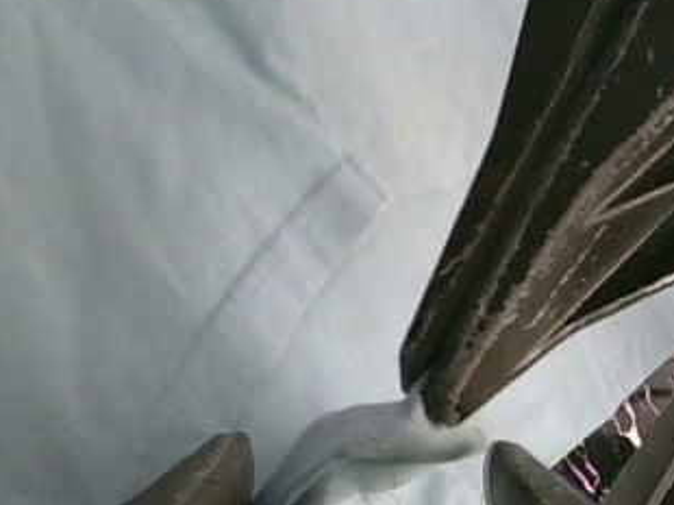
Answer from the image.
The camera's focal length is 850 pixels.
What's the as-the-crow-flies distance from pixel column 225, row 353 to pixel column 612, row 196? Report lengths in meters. 0.150 meters
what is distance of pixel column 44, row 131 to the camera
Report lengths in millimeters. 234 millimeters
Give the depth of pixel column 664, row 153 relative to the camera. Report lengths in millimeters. 134 millimeters
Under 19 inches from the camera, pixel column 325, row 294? yes
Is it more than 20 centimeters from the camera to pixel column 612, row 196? no
